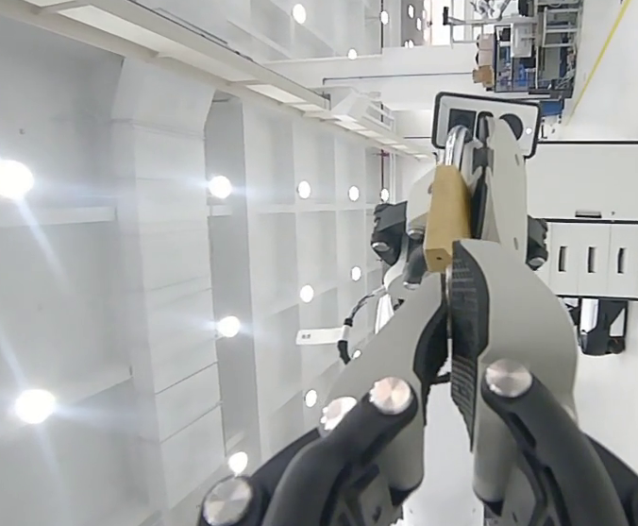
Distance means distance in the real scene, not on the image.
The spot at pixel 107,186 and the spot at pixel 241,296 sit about 1.96 meters from each other.
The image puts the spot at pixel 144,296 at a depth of 4.35 meters.
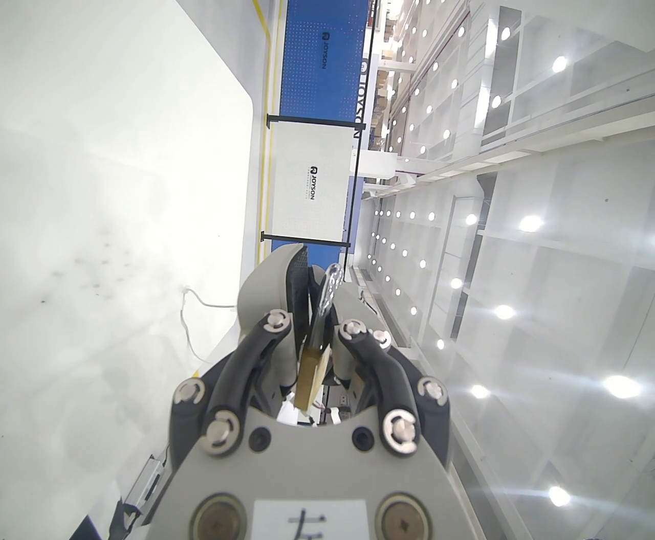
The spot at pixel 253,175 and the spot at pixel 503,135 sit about 6.01 meters from each other.
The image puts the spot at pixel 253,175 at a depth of 2.66 meters.
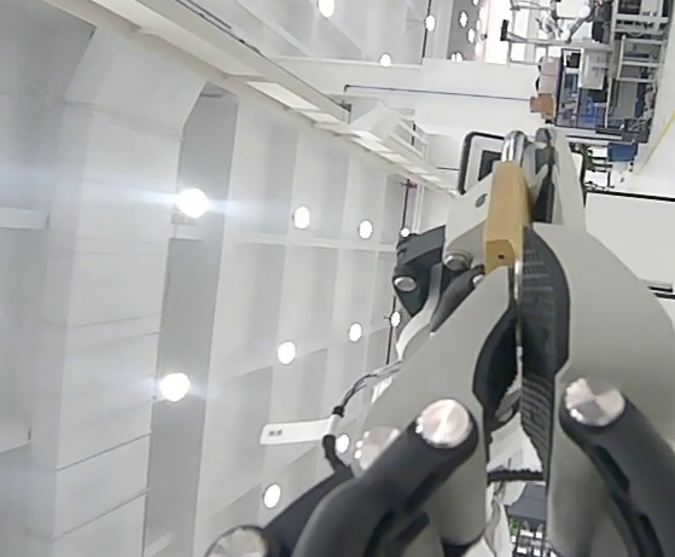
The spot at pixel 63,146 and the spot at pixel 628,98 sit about 5.54 meters from each other.
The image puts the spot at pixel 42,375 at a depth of 4.59 meters.
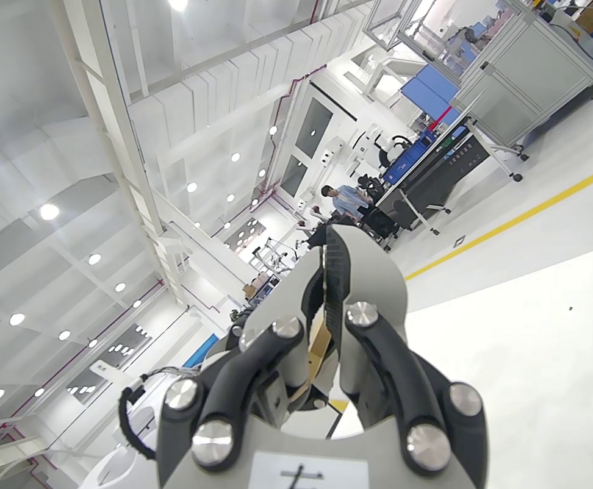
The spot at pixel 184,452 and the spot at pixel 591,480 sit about 0.31 meters from each other.
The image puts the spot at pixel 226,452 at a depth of 0.07 meters.
